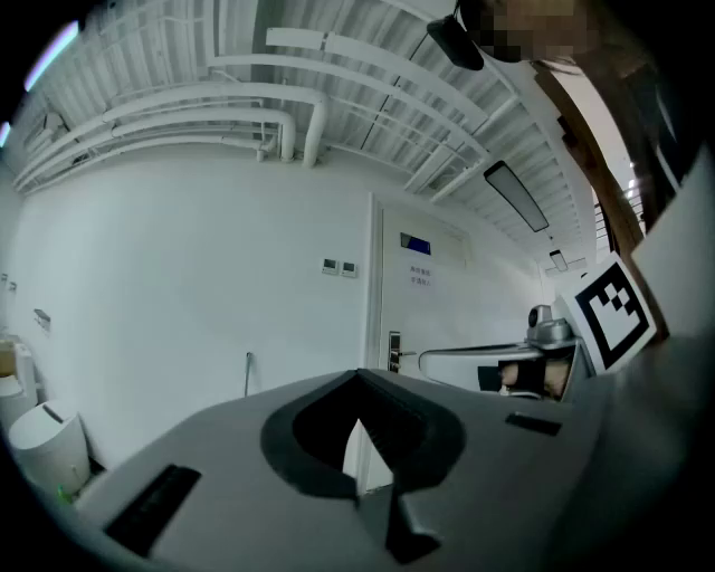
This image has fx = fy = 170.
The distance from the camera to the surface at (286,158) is 99.4 cm.
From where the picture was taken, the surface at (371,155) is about 116.1 cm away.
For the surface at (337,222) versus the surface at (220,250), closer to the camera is the surface at (220,250).
